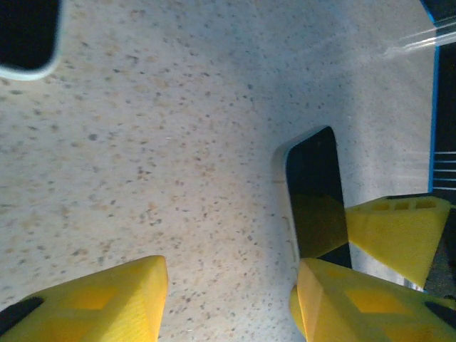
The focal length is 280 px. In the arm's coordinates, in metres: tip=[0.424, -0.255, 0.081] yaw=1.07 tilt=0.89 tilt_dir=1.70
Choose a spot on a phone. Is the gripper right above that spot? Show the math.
Phone: pixel (30, 23)
Where the gripper would land: (140, 237)
Error right in the image ≈ -0.048 m
Error up in the image ≈ 0.088 m
Image right, in the arm's axes = (cos(yaw), sin(yaw)) = (cos(1.07), sin(1.07)) = (0.480, 0.877)
Image up, in the arm's axes = (-sin(yaw), cos(yaw)) = (-0.877, 0.480)
Move = error right * image right + error up * image up = -0.048 * (0.480, 0.877) + 0.088 * (-0.877, 0.480) = (-0.100, 0.000) m
New position = tip + move = (0.424, -0.255) + (-0.100, 0.000) = (0.324, -0.255) m
Distance to move = sqrt((-0.100)^2 + 0.000^2) = 0.100 m
Lined up (within 0.02 m)? 0.100 >= 0.02, so no
